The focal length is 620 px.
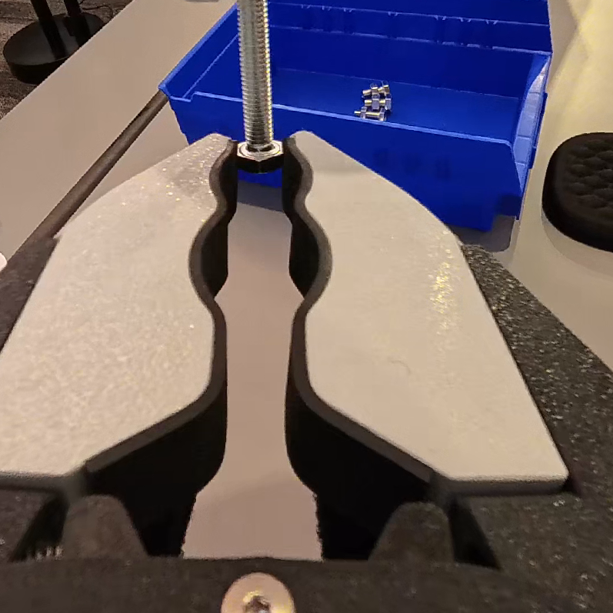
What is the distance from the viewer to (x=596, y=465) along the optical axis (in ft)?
0.238

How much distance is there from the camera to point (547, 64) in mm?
531

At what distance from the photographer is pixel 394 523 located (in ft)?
0.214

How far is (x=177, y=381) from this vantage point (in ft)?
0.248

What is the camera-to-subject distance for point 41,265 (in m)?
0.088
